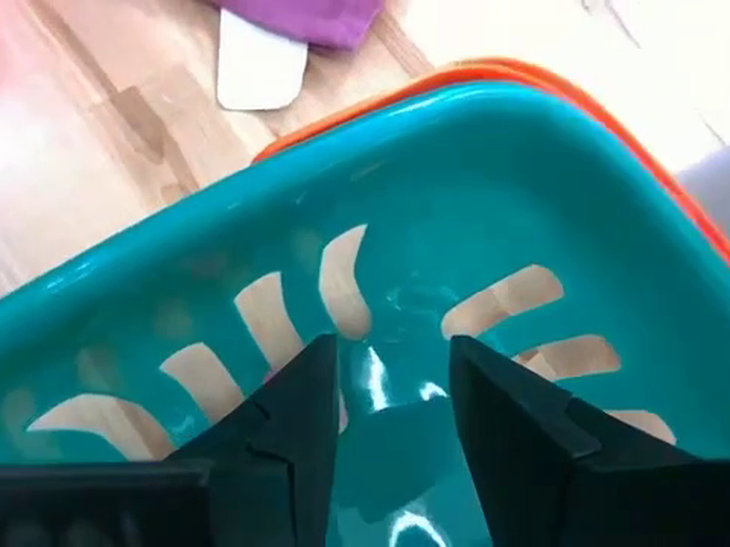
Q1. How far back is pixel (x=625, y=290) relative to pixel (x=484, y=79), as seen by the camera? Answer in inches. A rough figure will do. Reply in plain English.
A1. 1in.

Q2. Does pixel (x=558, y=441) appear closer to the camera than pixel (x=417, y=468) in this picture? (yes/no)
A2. yes

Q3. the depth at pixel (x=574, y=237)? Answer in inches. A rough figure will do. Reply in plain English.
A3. Depth: 5in.

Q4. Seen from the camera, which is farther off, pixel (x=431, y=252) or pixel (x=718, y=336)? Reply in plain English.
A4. My answer is pixel (x=431, y=252).

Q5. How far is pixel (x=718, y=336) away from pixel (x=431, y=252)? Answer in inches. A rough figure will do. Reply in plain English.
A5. It comes to 3in.

